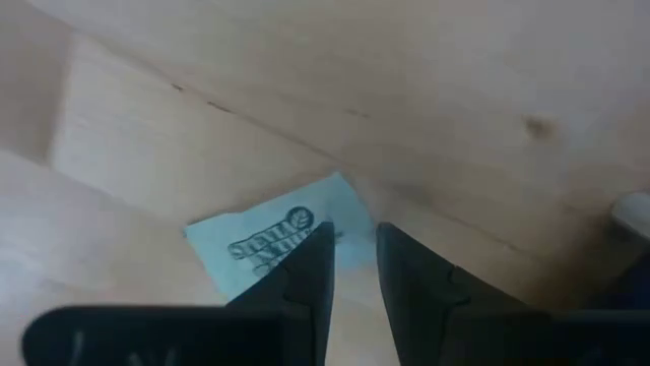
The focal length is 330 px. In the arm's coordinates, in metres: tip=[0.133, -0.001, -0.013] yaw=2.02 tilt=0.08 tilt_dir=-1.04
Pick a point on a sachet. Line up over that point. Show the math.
Sachet: pixel (269, 239)
Going straight down, the gripper lands at: (354, 230)
Offset right in the picture ~ -0.029 m
Offset up in the picture ~ -0.005 m
Picture right, in the arm's axes = (cos(yaw), sin(yaw)) = (cos(2.02), sin(2.02)) = (-0.434, 0.901)
Picture up, in the arm's axes = (-sin(yaw), cos(yaw)) = (-0.901, -0.434)
Move = offset right * picture right + offset up * picture up = -0.029 * (-0.434, 0.901) + (-0.005) * (-0.901, -0.434) = (0.017, -0.024) m
New position = tip + move = (0.133, -0.001) + (0.017, -0.024) = (0.150, -0.025) m
Distance to move = sqrt(0.017**2 + (-0.024)**2) = 0.029 m
Lined up already (within 0.02 m)? 0.029 >= 0.02, so no
